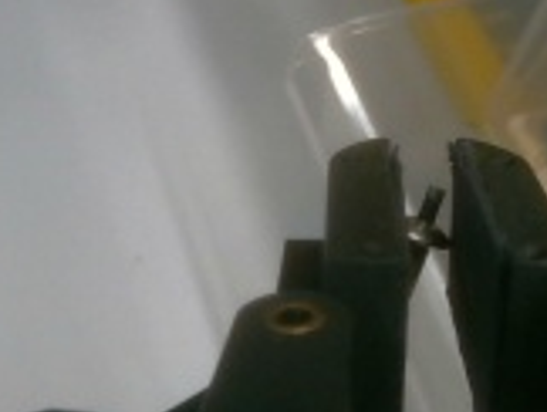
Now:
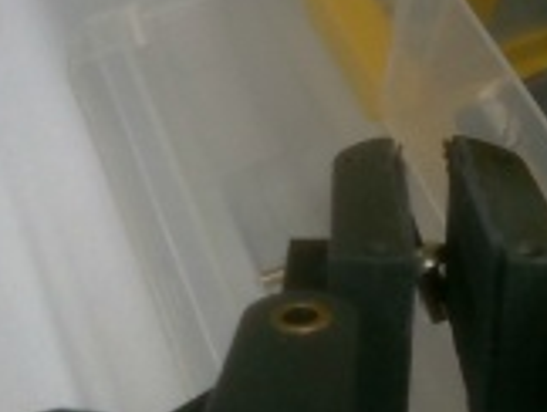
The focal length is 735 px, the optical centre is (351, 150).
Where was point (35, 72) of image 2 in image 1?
[172, 54]
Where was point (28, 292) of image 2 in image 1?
[172, 244]
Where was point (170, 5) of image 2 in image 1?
[366, 25]
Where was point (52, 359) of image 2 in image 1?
[193, 302]
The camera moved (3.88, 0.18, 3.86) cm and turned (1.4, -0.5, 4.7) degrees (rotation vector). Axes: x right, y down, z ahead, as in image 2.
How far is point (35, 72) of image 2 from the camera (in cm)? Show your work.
Match in image 1: (172, 54)
Lens distortion: small
Corrected for the turn = (172, 54) rotated by (-1.4, 0.5, -4.7) degrees = (173, 87)
Parallax in x = 173 - 35 = 138 px
Pixels from centre = 173 - 351 = -178 px
Depth = (focal length · move right - pixels from centre · move ahead) / parallax = (735 · 3.88 - (-178) · 3.86) / 138 = (2851.8 - (-687.08)) / 138 = 3538.88 / 138 = 25.6 cm
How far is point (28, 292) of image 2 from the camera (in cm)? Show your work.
Match in image 1: (172, 244)
Lens distortion: small
Corrected for the turn = (172, 244) rotated by (-1.4, 0.5, -4.7) degrees = (187, 276)
Parallax in x = 187 - 28 = 159 px
Pixels from centre = 187 - 351 = -164 px
Depth = (focal length · move right - pixels from centre · move ahead) / parallax = (735 · 3.88 - (-164) · 3.86) / 159 = (2851.8 - (-633.04)) / 159 = 3484.84 / 159 = 21.9 cm
